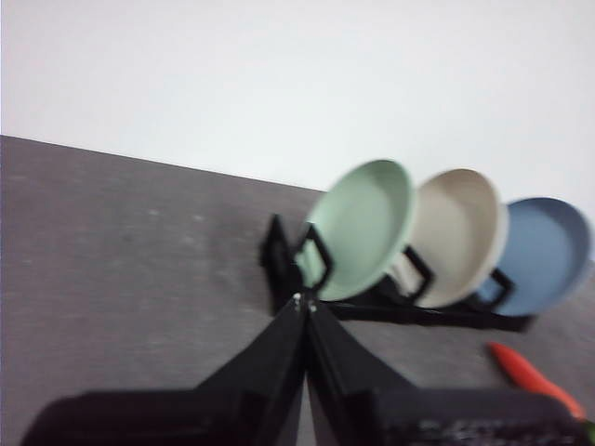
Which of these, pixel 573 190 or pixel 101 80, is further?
pixel 573 190

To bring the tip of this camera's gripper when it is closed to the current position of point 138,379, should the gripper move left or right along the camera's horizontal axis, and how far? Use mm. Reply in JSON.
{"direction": "left", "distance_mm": 144}

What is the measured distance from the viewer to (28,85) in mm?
669

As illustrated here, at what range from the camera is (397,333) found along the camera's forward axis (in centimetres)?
54.4

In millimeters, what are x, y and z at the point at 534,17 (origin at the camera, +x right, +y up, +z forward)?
(429, 387, 791)

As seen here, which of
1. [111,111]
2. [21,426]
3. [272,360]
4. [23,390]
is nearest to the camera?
[272,360]

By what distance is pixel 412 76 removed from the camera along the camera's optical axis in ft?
2.663

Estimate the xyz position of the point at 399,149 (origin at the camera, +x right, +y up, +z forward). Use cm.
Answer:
(20.4, 16.0, 90.7)

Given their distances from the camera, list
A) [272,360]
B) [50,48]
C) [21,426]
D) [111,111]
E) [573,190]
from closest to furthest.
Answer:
[272,360] → [21,426] → [50,48] → [111,111] → [573,190]

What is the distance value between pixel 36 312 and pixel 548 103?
97.6cm

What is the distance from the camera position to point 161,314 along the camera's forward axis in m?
0.446

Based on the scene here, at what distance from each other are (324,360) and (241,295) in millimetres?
436

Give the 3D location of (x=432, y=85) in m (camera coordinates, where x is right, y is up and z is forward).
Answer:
(0.251, 0.272, 0.831)

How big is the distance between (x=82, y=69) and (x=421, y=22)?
57.9cm

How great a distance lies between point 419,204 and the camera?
63.9 centimetres

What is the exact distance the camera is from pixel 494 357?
561 mm

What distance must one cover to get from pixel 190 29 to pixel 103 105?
0.194 metres

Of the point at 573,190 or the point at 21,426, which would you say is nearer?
the point at 21,426

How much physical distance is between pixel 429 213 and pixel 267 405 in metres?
0.590

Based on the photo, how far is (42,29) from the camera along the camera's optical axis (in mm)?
635

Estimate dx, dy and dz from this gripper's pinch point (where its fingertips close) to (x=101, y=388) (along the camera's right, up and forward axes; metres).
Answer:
(-0.167, -0.110, 0.217)

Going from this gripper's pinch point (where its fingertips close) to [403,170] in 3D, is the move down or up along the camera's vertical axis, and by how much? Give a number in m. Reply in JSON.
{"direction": "up", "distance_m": 0.092}

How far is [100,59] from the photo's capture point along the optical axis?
0.677 m

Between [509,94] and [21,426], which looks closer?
[21,426]

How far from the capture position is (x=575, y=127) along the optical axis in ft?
3.102

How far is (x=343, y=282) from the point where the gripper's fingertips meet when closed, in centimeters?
39.4

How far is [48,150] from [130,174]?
5.23 inches
